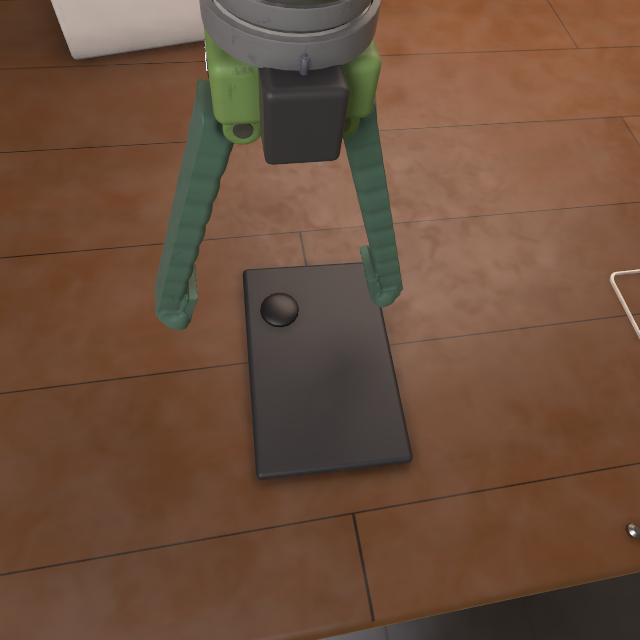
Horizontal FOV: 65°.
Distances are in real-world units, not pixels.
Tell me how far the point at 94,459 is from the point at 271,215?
11.33 inches

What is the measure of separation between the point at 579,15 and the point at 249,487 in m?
0.823

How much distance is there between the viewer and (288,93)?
0.180m

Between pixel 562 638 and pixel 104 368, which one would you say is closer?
pixel 104 368

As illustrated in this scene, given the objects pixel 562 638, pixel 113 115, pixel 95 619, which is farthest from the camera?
pixel 562 638

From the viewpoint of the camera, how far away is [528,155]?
1.992 ft

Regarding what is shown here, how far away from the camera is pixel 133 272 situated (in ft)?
1.596

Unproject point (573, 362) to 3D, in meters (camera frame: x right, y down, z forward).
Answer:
(0.241, 0.040, 0.479)

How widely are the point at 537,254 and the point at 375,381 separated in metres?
0.240

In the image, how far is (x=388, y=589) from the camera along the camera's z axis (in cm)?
37.6

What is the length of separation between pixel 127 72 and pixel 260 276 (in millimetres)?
345

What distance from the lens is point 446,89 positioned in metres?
0.652

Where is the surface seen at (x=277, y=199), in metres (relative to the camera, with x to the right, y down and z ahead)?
(-0.046, -0.130, 0.544)

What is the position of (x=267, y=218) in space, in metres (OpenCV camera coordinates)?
(-0.055, -0.107, 0.530)

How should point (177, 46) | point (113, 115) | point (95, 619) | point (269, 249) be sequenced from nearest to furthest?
point (95, 619), point (269, 249), point (113, 115), point (177, 46)

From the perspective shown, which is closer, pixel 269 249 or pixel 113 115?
pixel 269 249

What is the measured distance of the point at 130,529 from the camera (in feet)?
1.250

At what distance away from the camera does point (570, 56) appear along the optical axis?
0.708 metres

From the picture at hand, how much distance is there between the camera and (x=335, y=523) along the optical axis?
395mm

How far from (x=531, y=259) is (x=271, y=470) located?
347mm

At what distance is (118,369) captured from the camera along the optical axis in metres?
0.439

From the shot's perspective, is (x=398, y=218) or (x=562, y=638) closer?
(x=398, y=218)

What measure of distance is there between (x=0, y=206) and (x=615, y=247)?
64.9 cm
